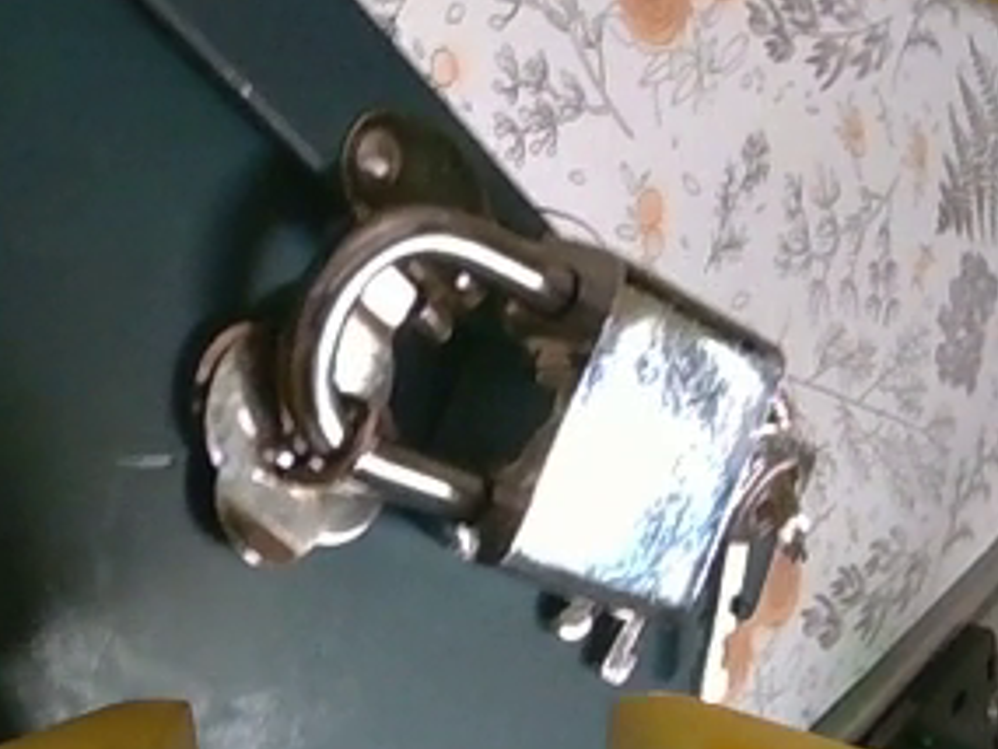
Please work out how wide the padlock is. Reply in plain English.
I'd say 2.8 cm.

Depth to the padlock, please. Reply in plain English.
That's 12.0 cm.

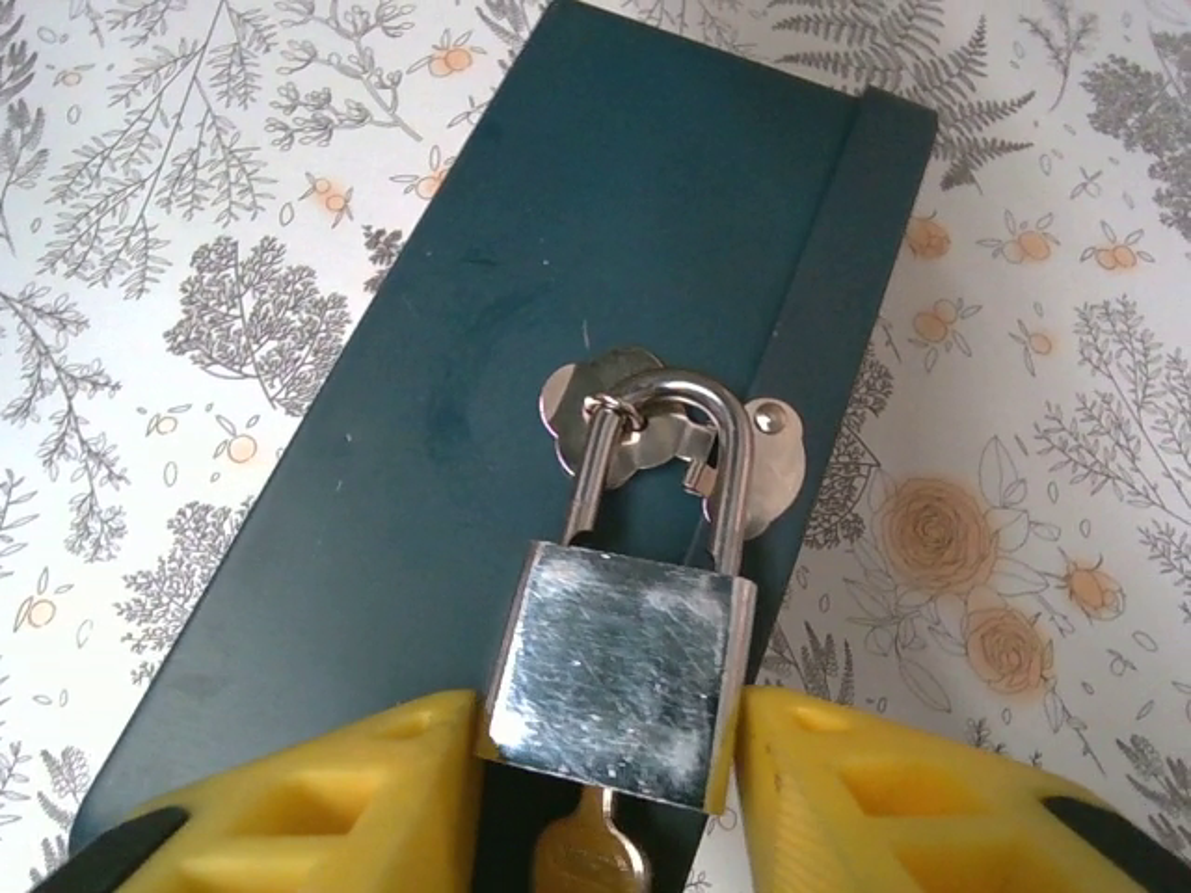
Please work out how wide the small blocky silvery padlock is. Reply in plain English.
I'd say 2.9 cm.

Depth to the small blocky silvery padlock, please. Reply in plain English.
That's 8.7 cm.

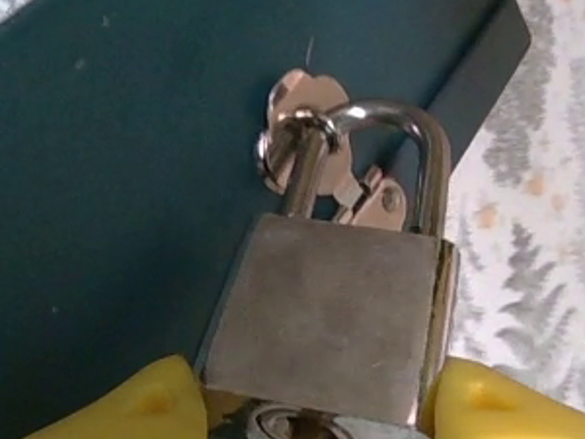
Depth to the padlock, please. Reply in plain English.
That's 8.4 cm.

